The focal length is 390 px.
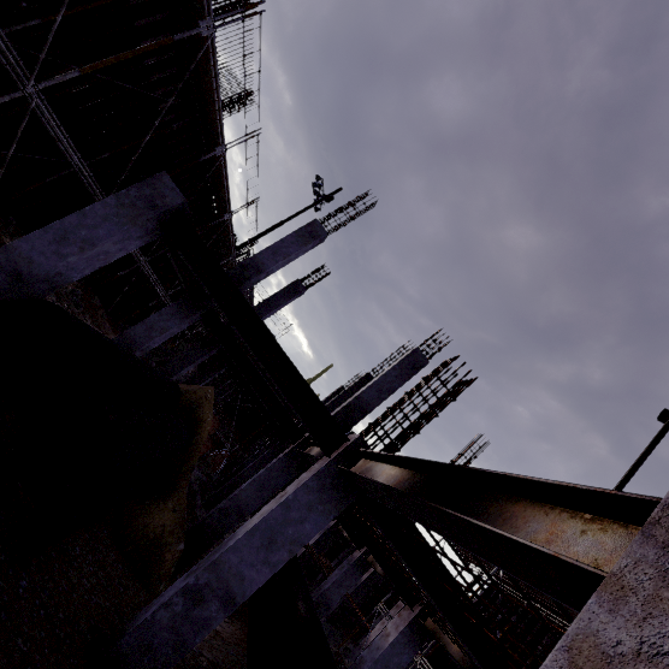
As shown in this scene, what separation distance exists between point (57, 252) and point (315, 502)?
16.2 ft

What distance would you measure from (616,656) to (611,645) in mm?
29

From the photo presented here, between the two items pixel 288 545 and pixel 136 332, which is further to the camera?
pixel 136 332

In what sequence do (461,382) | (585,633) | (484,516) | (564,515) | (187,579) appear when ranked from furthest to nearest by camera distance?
1. (461,382)
2. (187,579)
3. (484,516)
4. (564,515)
5. (585,633)

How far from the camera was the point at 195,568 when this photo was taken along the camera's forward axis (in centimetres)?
508

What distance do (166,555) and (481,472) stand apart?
8.37 meters

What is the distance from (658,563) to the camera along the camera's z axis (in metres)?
1.10

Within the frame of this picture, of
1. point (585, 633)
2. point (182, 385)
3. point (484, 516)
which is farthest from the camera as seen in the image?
point (182, 385)

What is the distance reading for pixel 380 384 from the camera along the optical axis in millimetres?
10979

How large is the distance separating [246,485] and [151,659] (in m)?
5.22

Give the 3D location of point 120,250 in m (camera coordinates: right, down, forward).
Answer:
(-3.32, -1.30, 5.87)

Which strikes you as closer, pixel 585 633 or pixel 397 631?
pixel 585 633

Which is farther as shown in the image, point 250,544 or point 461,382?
point 461,382

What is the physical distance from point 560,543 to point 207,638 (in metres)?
10.5

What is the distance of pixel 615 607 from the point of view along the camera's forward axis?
108 centimetres

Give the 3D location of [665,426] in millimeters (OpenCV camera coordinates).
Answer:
(15073, 4167, 17986)

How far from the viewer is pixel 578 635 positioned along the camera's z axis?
1.08 meters

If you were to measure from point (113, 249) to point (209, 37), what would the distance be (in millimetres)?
6153

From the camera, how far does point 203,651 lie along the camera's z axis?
716cm

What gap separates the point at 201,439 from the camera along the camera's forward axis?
1082cm

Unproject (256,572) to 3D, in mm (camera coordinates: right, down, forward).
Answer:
(-963, 2925, 4870)

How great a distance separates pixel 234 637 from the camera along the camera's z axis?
9987mm

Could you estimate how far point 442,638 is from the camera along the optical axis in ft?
29.5
